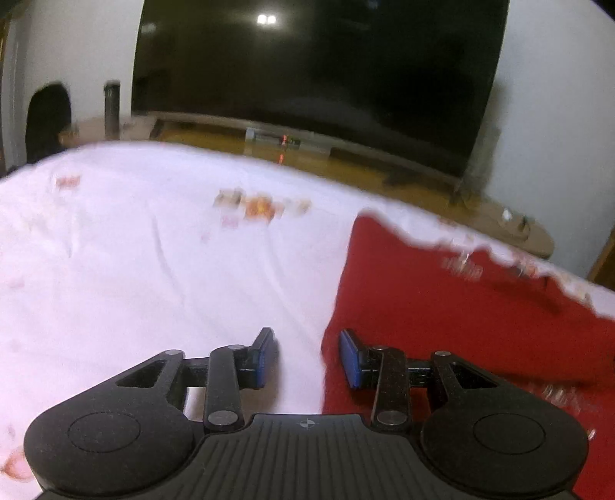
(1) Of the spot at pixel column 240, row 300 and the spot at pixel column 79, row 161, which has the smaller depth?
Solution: The spot at pixel column 240, row 300
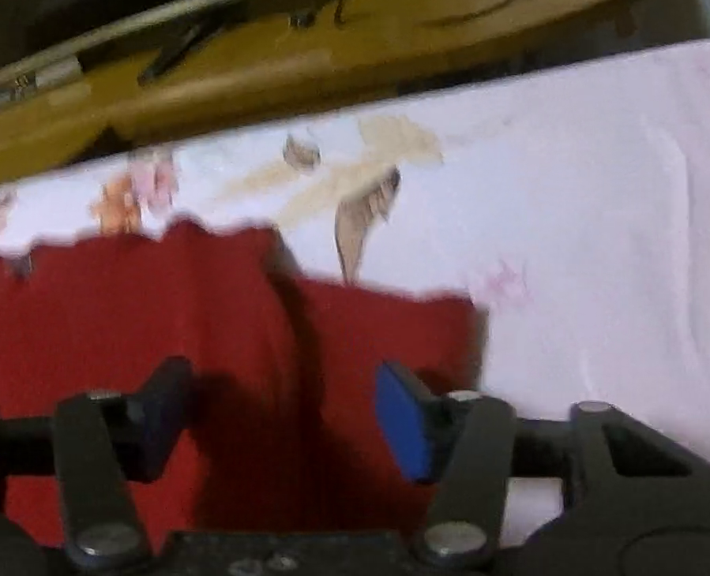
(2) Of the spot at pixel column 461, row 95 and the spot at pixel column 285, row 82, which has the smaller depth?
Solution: The spot at pixel column 461, row 95
